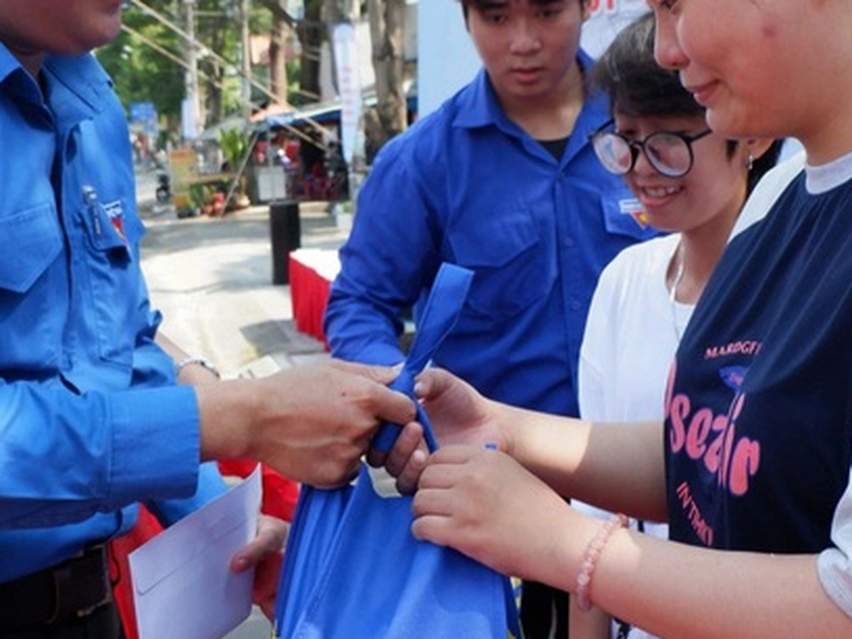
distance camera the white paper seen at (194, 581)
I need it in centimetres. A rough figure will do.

148 cm

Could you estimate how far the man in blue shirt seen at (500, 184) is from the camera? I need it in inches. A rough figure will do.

84 in

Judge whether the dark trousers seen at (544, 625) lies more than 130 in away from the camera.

no

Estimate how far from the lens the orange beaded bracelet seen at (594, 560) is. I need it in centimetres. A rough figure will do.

123 cm

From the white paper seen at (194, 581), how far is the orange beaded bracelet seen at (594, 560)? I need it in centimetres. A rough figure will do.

36 cm

